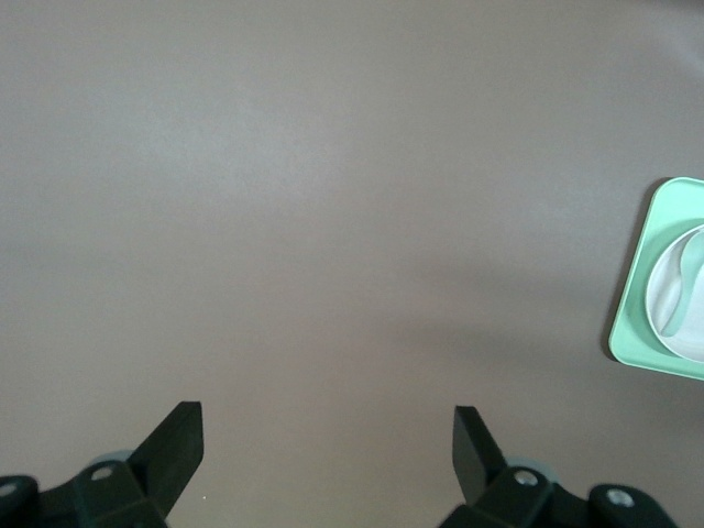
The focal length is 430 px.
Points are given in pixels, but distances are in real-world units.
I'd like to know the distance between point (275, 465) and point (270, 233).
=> 35.3 centimetres
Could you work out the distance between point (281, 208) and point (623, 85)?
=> 48.4 centimetres
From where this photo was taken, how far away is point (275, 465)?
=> 64.6 centimetres
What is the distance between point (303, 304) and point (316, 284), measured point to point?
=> 3.5 centimetres
